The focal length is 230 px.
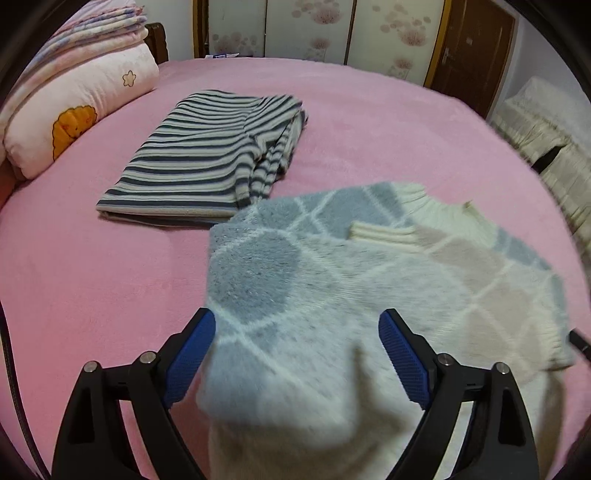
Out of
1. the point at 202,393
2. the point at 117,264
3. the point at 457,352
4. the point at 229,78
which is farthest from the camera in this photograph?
the point at 229,78

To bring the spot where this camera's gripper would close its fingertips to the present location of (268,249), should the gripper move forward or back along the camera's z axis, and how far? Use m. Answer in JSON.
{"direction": "forward", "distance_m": 0.041}

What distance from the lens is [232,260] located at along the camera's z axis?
165mm

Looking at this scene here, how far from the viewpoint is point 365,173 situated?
272mm

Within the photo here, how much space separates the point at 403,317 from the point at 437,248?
83 mm

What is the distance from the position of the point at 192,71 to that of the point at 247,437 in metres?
1.281

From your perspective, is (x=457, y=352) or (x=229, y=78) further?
(x=229, y=78)

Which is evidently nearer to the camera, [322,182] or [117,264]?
[117,264]

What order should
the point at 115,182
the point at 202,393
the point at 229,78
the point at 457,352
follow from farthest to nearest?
the point at 229,78 → the point at 115,182 → the point at 457,352 → the point at 202,393

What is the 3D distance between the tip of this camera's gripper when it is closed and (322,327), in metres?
0.030

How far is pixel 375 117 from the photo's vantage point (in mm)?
410

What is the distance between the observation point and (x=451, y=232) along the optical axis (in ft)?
0.666

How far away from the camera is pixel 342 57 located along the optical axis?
1.341 m

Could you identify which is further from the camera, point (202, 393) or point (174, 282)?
point (174, 282)

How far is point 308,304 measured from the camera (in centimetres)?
15.4

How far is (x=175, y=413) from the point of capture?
10.8cm

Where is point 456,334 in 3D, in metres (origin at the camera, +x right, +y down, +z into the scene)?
(0.129, 0.067, 0.138)

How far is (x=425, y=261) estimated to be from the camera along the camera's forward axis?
175mm

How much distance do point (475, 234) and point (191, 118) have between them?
42.4cm

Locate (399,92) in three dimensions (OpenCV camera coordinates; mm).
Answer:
(407, -613, 658)

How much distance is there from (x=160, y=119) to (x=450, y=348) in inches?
23.56

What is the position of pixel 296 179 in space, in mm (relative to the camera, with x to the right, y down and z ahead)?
(2, -83, 258)

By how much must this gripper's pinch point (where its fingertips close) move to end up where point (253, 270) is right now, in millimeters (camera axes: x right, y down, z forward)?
(-29, -20, 32)

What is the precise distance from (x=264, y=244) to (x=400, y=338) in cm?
11.8

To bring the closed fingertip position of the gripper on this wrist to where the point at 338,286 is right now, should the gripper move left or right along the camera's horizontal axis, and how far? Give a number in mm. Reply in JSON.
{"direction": "right", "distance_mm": 32}

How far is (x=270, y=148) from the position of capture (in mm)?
248

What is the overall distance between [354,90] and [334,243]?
25.22 inches
